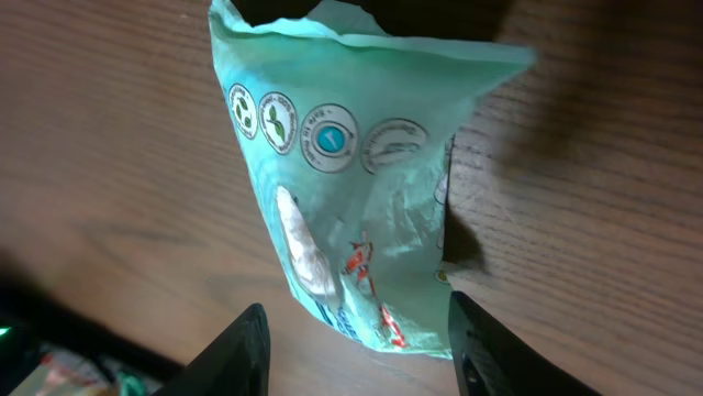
Question: So which is further, the surface at (177, 202) or the surface at (343, 284)?
Answer: The surface at (177, 202)

Question: In three-dimensional space, how far apart are the surface at (212, 163) and the surface at (45, 31)?
Answer: About 75 mm

Question: In this picture, how far from the camera is the surface at (452, 216)?
Answer: About 118 mm

